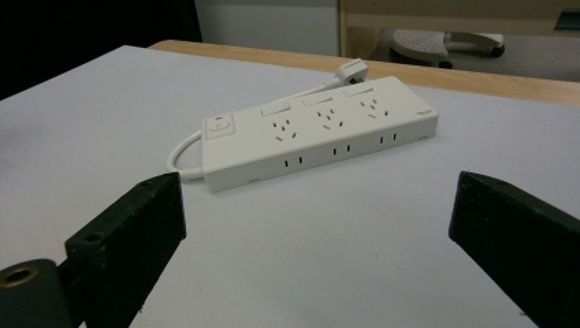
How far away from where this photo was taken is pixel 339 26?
1.379 m

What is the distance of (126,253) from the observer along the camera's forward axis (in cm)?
6.6

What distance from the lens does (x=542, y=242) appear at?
0.065 metres

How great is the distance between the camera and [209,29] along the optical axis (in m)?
1.709

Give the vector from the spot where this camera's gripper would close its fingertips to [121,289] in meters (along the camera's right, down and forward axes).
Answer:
(-0.046, 0.019, -0.048)

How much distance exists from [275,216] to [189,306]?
0.277 ft

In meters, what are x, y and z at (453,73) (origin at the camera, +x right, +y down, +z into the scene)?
(0.224, -0.125, 0.401)

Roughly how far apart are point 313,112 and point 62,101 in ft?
1.307

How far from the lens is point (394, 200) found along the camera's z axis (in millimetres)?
227

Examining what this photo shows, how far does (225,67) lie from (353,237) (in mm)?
354

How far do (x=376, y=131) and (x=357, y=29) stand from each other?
1.453m

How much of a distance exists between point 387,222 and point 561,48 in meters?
2.144

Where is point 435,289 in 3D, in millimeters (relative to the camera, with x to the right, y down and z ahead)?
(87, 74, 174)

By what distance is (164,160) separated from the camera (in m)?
0.302

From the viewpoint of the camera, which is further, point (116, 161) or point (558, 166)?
point (116, 161)

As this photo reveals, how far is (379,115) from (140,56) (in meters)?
0.483

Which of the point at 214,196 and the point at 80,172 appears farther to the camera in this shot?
the point at 80,172

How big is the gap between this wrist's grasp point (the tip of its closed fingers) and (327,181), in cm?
14.1

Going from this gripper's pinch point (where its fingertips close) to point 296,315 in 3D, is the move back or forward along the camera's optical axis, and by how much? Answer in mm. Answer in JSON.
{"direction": "forward", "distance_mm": 61}

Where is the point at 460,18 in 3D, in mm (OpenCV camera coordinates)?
(667, -570, 1145)

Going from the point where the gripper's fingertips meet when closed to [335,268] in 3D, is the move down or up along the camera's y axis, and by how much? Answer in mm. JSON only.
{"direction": "down", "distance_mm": 59}

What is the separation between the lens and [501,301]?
0.165m

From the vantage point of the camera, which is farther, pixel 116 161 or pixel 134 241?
pixel 116 161

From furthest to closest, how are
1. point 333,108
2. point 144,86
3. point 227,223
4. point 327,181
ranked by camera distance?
point 144,86 → point 333,108 → point 327,181 → point 227,223

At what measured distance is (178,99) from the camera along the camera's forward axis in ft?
1.316

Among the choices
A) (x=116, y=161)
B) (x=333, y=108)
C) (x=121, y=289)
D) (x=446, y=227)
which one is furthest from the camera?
(x=116, y=161)

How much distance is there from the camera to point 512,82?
14.39 inches
